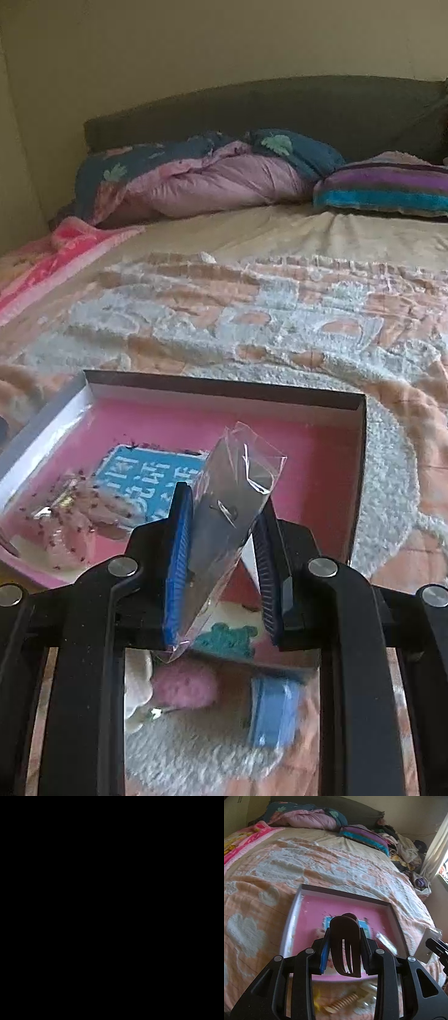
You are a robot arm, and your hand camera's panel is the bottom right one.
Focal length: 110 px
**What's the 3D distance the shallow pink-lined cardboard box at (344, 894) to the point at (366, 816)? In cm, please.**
approximately 187.8 centimeters

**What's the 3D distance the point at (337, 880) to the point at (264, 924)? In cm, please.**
approximately 28.0 centimeters

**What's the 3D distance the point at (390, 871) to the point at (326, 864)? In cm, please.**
approximately 46.8 centimeters

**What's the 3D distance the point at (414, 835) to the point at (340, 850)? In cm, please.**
approximately 207.6 centimeters

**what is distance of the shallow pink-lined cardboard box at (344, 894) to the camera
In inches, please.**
approximately 12.1 inches

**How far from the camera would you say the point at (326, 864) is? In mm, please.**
approximately 441 millimeters

